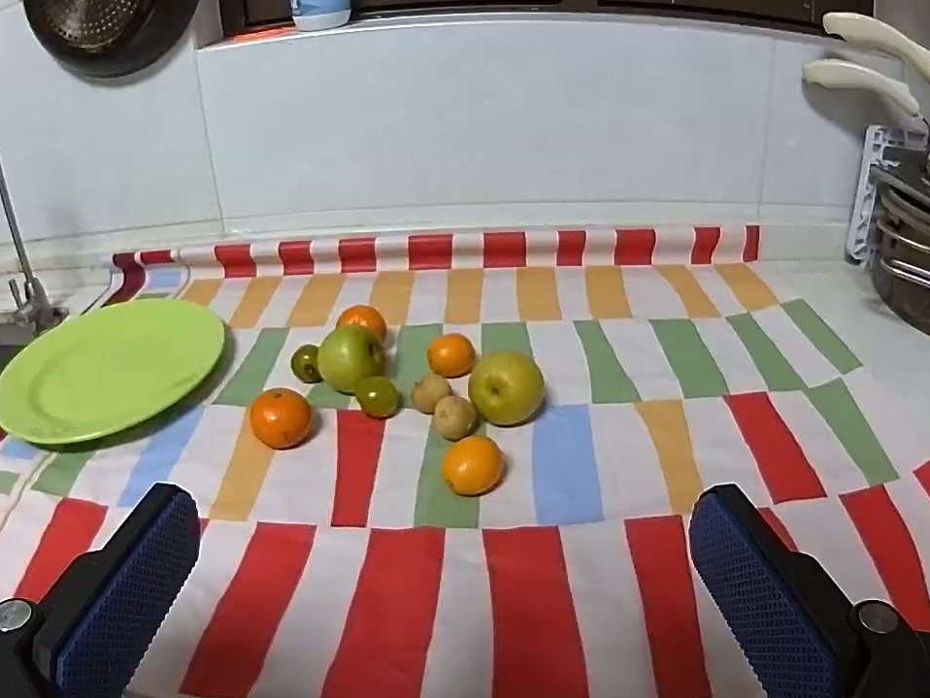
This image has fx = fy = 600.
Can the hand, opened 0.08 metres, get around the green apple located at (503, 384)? yes
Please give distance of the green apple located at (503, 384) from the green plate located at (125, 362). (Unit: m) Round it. 0.33 metres
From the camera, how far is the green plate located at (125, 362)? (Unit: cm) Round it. 48 centimetres
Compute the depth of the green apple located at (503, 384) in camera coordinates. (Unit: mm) 377 millimetres
